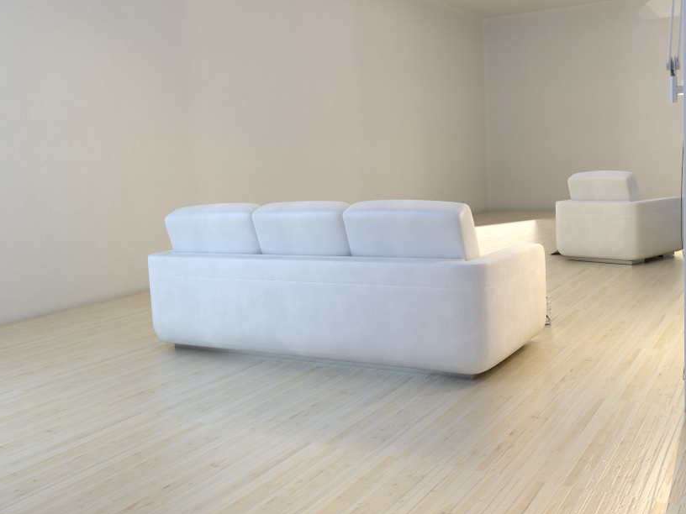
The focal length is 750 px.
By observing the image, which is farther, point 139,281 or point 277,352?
point 139,281

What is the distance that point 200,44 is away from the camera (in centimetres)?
727

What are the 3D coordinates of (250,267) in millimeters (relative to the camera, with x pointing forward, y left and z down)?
(3997, 490, 55)

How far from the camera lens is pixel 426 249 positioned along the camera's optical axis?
11.7 ft

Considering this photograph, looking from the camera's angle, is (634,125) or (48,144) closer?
(48,144)

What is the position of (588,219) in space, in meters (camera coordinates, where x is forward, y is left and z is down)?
(6.86, -2.29, -0.35)

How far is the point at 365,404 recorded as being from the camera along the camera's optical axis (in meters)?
3.27

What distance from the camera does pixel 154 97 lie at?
22.2 feet

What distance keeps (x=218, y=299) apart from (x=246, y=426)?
1.19 m

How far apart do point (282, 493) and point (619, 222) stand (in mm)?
5086

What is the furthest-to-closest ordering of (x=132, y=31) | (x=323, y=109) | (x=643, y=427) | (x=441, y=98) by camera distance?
(x=441, y=98) → (x=323, y=109) → (x=132, y=31) → (x=643, y=427)

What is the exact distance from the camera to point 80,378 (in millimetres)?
3958

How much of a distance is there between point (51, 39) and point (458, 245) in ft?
13.2

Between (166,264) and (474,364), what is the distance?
1898 mm

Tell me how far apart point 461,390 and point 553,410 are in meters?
0.47

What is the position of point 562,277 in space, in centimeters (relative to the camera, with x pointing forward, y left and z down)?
(624, -185, 17)

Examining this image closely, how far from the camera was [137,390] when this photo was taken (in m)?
3.68

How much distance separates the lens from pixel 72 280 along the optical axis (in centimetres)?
607

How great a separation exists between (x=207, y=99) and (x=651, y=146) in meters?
8.35

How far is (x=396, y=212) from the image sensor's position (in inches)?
141

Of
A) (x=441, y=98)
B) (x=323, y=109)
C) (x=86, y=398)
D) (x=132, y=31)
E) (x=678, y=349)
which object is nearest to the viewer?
(x=86, y=398)

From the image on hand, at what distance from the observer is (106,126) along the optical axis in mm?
6317
